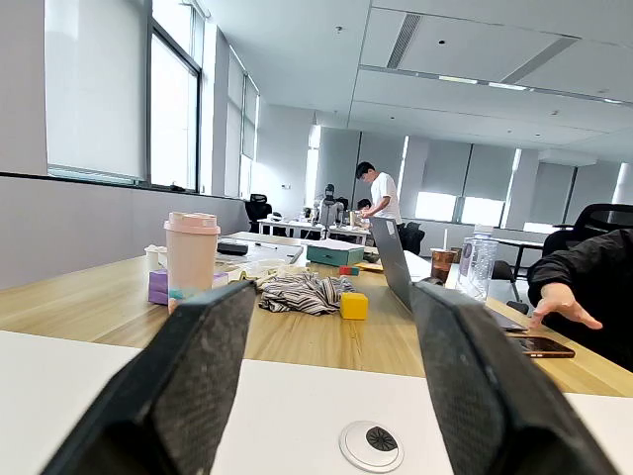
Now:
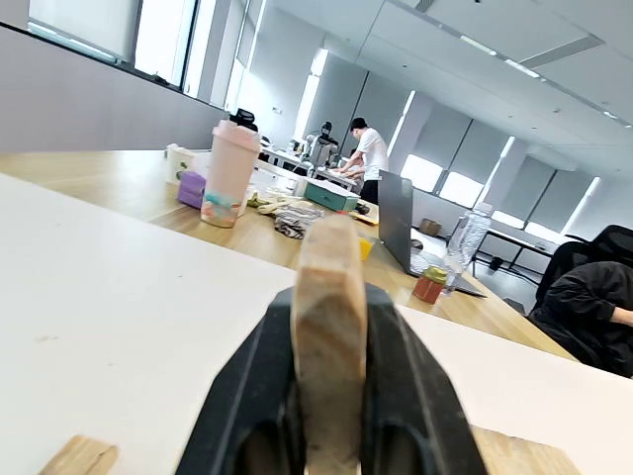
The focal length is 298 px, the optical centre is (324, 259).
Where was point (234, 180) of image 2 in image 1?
[198, 268]
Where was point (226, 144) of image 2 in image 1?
[181, 235]
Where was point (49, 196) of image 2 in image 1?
out of view
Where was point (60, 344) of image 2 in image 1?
out of view
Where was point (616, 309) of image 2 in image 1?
out of view
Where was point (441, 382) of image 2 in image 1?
on the gripper
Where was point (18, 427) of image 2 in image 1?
out of view
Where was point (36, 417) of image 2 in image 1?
out of view
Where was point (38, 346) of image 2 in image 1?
out of view
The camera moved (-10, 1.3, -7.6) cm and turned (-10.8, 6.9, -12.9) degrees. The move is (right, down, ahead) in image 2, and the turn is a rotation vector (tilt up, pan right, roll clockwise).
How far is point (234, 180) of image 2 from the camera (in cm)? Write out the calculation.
Match in image 1: (198, 268)
Lens distortion: small
Without the rotation = (198, 268) rotated by (10.8, -6.9, 12.9) degrees = (158, 175)
Parallax in x = 158 − 234 = -76 px
Pixels from centre = 158 − 324 = -166 px
Depth = (focal length × move right − pixels from centre × move ahead) ÷ parallax = (298 × (-10) − (-166) × (-7.6)) ÷ (-76) = (-2980 − 1261.6) ÷ (-76) = -4241.6 ÷ (-76) = 55.8 cm
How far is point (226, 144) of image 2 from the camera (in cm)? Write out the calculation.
Match in image 1: (181, 235)
Lens distortion: small
Without the rotation = (181, 235) rotated by (10.8, -6.9, 12.9) degrees = (143, 133)
Parallax in x = 143 − 226 = -83 px
Pixels from centre = 143 − 324 = -181 px
Depth = (focal length × move right − pixels from centre × move ahead) ÷ parallax = (298 × (-10) − (-181) × (-7.6)) ÷ (-83) = (-2980 − 1375.6) ÷ (-83) = -4355.6 ÷ (-83) = 52.5 cm
